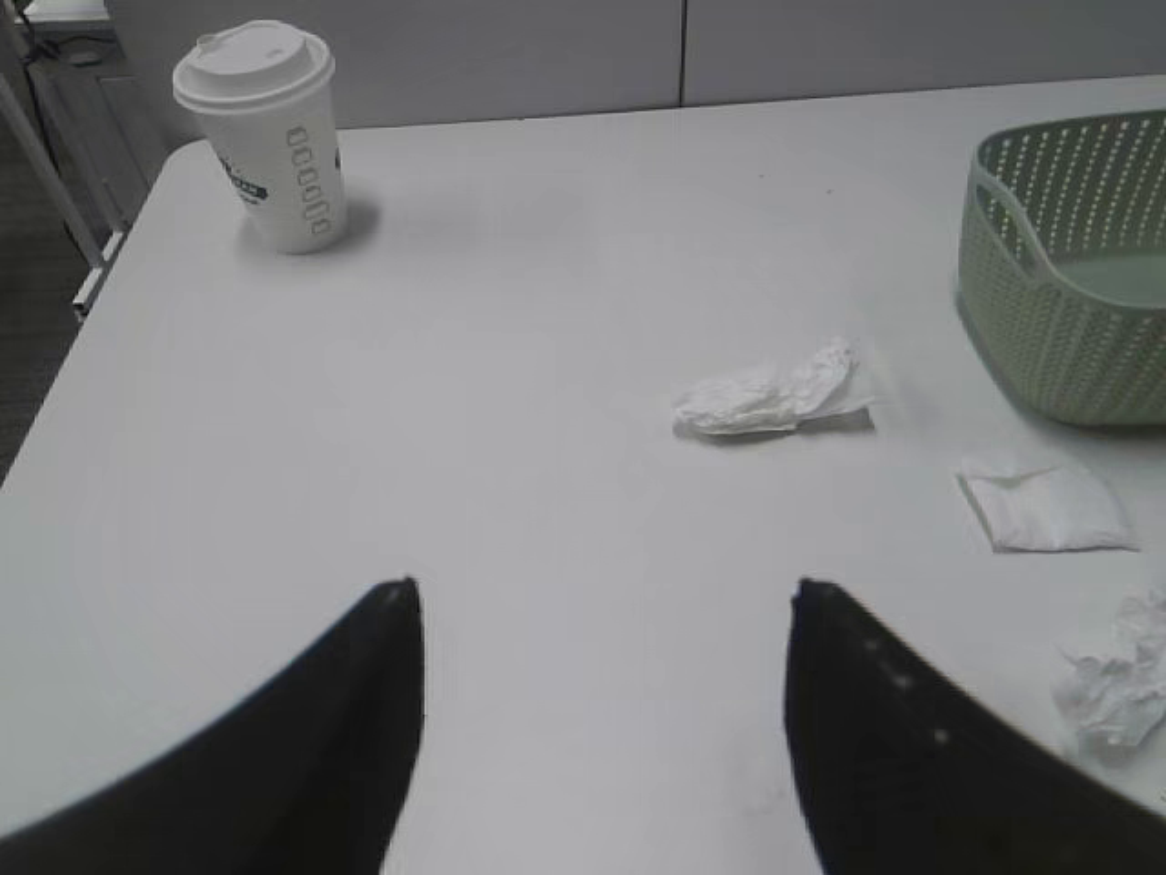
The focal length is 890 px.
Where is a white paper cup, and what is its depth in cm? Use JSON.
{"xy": [263, 135], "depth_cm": 51.7}
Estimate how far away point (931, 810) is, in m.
0.074
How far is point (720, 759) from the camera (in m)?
0.348
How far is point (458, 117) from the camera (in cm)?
69.8
